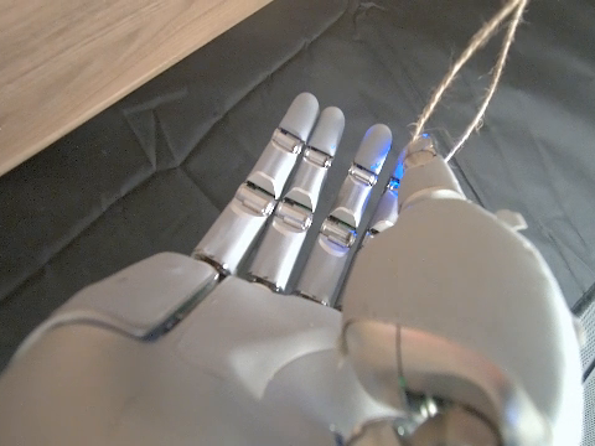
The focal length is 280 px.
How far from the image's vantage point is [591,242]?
56.6 cm

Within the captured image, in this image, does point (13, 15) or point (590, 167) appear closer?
point (13, 15)

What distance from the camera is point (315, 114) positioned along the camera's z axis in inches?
5.20

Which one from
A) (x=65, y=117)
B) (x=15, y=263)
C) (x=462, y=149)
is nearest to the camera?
(x=65, y=117)

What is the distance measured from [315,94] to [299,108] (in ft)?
1.204

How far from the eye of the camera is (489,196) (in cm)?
52.4

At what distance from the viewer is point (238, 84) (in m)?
0.445

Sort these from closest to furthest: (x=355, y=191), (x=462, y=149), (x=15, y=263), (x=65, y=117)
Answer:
(x=355, y=191) → (x=65, y=117) → (x=15, y=263) → (x=462, y=149)

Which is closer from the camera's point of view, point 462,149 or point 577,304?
point 462,149

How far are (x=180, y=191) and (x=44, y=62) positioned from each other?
188 mm

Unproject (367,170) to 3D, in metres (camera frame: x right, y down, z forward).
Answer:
(0.033, -0.023, 0.128)

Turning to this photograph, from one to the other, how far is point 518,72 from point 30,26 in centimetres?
73.6

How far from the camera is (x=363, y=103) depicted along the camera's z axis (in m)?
0.477

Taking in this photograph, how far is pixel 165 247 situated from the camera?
441 mm

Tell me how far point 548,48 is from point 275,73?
0.578 metres

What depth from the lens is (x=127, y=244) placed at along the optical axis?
43.3cm

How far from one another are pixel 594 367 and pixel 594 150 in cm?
46.8

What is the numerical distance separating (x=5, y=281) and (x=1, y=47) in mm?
298

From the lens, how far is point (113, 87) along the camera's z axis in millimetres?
385

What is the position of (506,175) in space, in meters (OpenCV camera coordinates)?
(0.429, -0.091, 0.529)

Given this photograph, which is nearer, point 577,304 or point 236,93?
point 236,93

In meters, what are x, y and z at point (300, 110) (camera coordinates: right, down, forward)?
(0.002, -0.048, 0.129)

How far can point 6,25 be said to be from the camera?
0.249 meters
